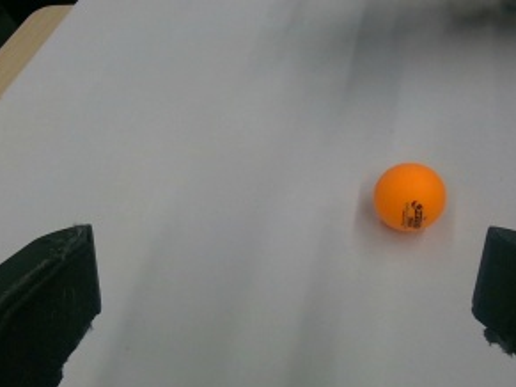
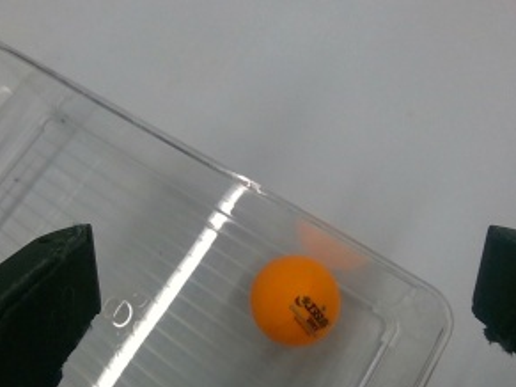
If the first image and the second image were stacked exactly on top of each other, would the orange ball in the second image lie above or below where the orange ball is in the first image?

below

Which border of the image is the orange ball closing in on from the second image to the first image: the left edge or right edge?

right edge

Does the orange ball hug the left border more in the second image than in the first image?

yes

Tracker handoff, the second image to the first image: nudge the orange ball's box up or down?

up

